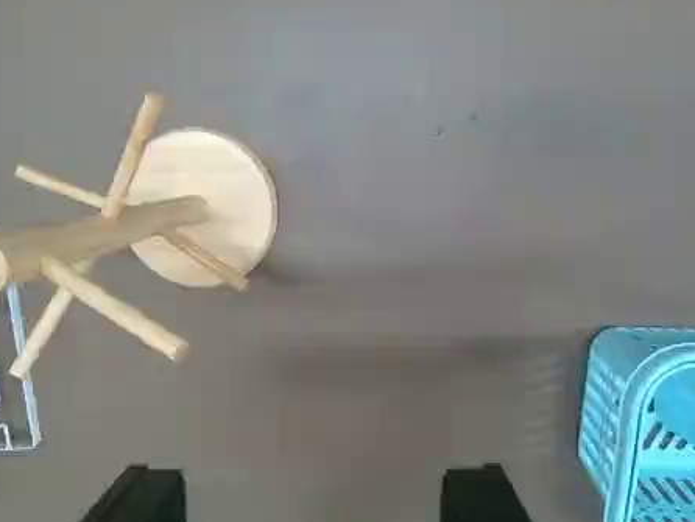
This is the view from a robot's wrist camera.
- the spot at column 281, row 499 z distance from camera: 63.1 cm
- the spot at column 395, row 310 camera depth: 59.5 cm
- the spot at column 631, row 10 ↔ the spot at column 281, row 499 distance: 58.6 cm
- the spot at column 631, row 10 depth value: 54.4 cm
